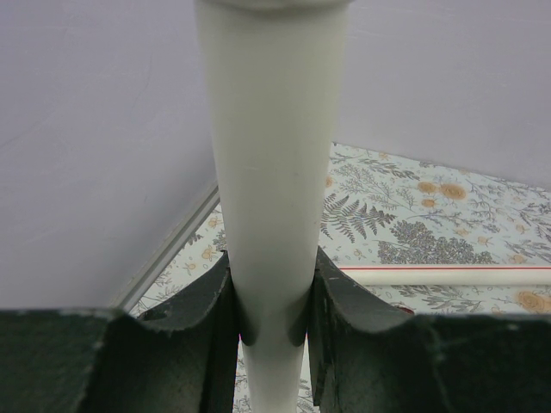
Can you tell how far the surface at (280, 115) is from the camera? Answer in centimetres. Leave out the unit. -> 6.4
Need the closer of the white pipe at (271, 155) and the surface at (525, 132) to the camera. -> white pipe at (271, 155)
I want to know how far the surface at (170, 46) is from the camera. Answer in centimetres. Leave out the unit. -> 43.8
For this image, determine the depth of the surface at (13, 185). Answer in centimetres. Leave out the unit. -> 29.6
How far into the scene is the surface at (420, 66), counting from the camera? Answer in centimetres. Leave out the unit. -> 51.0
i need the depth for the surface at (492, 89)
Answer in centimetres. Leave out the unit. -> 49.2
